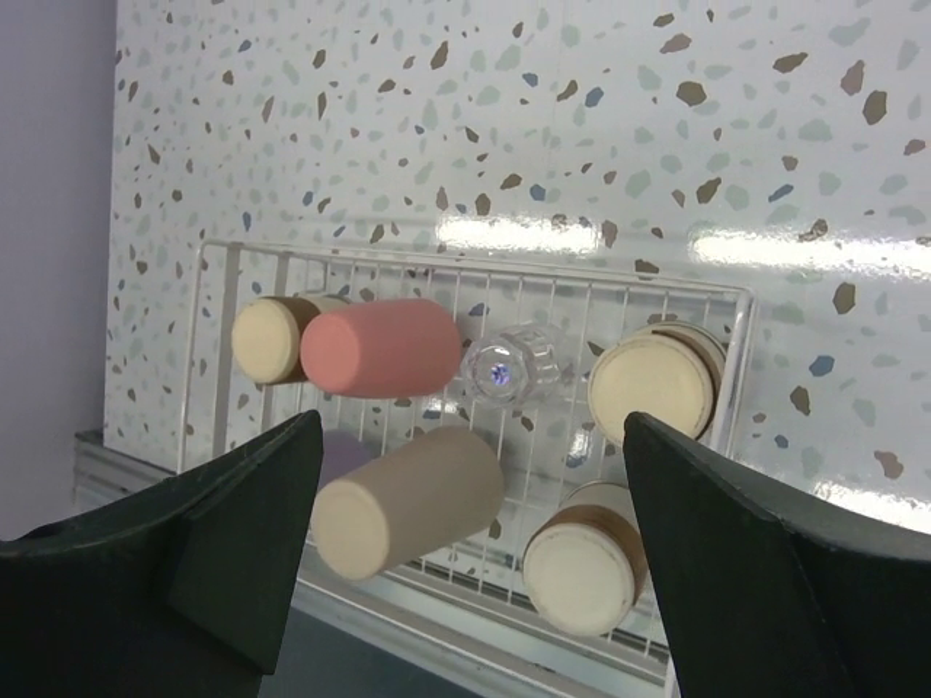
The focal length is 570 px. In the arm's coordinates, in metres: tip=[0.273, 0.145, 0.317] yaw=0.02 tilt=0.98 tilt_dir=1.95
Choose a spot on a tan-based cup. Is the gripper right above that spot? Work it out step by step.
Tan-based cup: pixel (584, 559)
Where the gripper would land: (628, 394)
Error right in the picture ≈ -0.026 m
Error up in the picture ≈ -0.093 m
Picture right, in the arm's axes = (cos(yaw), sin(yaw)) = (cos(0.02), sin(0.02)) = (1.000, 0.020)
Picture up, in the arm's axes = (-sin(yaw), cos(yaw)) = (-0.020, 1.000)
Move = error right × picture right + error up × picture up = -0.026 × (1.000, 0.020) + (-0.093) × (-0.020, 1.000) = (-0.024, -0.094) m
Target = tip + move = (0.273, 0.145) + (-0.024, -0.094) = (0.249, 0.051) m
Length of the move = √((-0.024)² + (-0.094)²) = 0.097 m
Lined up (within 0.02 m)? 0.097 ≥ 0.02, so no
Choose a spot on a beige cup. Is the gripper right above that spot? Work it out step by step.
Beige cup: pixel (431, 493)
Where the gripper would land: (628, 394)
Error right in the picture ≈ -0.128 m
Error up in the picture ≈ -0.067 m
Picture right, in the arm's axes = (cos(yaw), sin(yaw)) = (cos(0.02), sin(0.02)) = (1.000, 0.020)
Picture up, in the arm's axes = (-sin(yaw), cos(yaw)) = (-0.020, 1.000)
Move = error right × picture right + error up × picture up = -0.128 × (1.000, 0.020) + (-0.067) × (-0.020, 1.000) = (-0.127, -0.070) m
Target = tip + move = (0.273, 0.145) + (-0.127, -0.070) = (0.146, 0.075) m
Length of the move = √((-0.127)² + (-0.070)²) = 0.145 m
Lined up (within 0.02 m)? 0.145 ≥ 0.02, so no
